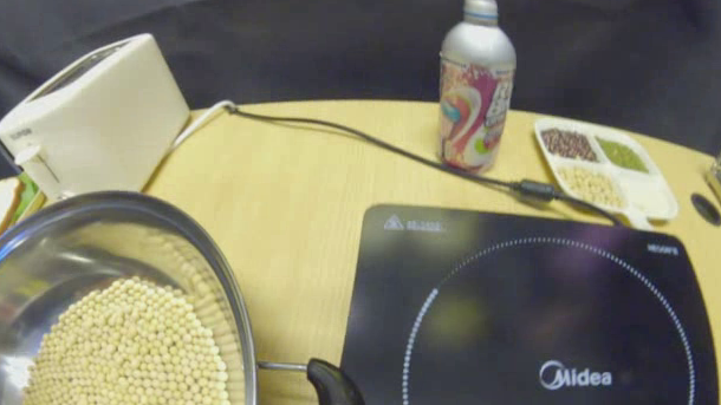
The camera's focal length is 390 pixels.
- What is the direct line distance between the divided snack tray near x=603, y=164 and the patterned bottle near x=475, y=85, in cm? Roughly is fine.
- about 20 cm
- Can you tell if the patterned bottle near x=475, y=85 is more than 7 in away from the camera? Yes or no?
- yes
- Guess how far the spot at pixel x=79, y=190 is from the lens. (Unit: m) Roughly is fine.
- about 0.32 m
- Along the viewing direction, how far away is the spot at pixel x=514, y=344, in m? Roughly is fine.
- about 0.20 m
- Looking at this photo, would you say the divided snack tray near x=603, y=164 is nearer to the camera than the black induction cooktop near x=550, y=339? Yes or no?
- no
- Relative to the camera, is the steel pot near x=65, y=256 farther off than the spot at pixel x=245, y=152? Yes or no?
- no
